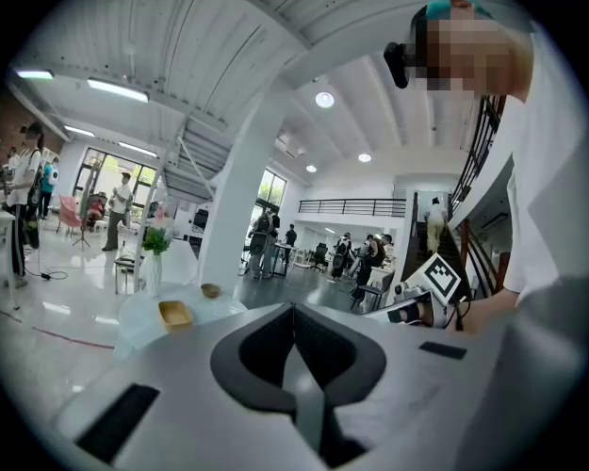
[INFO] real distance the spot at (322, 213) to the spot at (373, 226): 242 cm
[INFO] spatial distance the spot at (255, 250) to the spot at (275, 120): 216 cm
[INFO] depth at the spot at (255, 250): 265 cm
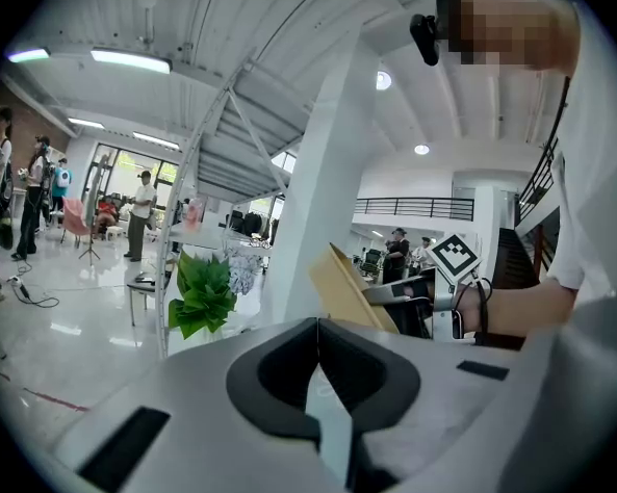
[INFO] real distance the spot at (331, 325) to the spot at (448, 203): 654 cm
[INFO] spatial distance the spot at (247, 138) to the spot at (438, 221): 597 cm
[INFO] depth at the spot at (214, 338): 25 cm
